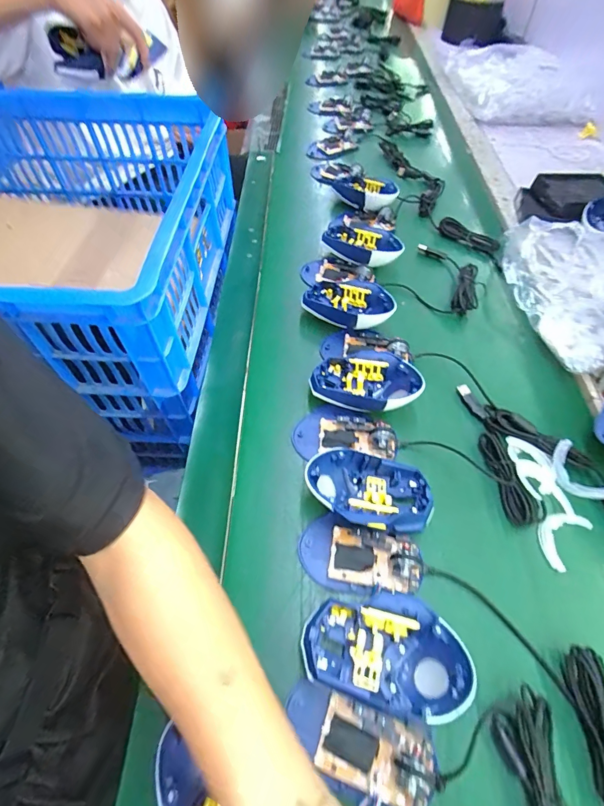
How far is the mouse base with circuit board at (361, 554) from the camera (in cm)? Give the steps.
Endpoints: (298, 542), (421, 581)
True span ≈ 11.3 cm
Span in the image = √((421 − 298)² + (581 − 542)²) = 129 px
Focal length ≈ 400 px
Distance = focal length × true span / span in the image = 400 × 11.3 / 129 = 35.0 cm
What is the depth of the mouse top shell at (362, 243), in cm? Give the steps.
Endpoints: (321, 236), (402, 253)
True span ≈ 12.4 cm
Span in the image = √((402 − 321)² + (253 − 236)²) = 83 px
Distance = focal length × true span / span in the image = 400 × 12.4 / 83 = 59.8 cm
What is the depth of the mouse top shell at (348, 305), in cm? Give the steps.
Endpoints: (300, 303), (396, 307)
True span ≈ 12.7 cm
Span in the image = √((396 − 300)² + (307 − 303)²) = 96 px
Distance = focal length × true span / span in the image = 400 × 12.7 / 96 = 52.9 cm
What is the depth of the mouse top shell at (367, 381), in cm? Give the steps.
Endpoints: (309, 377), (425, 386)
True span ≈ 13.2 cm
Span in the image = √((425 − 309)² + (386 − 377)²) = 116 px
Distance = focal length × true span / span in the image = 400 × 13.2 / 116 = 45.5 cm
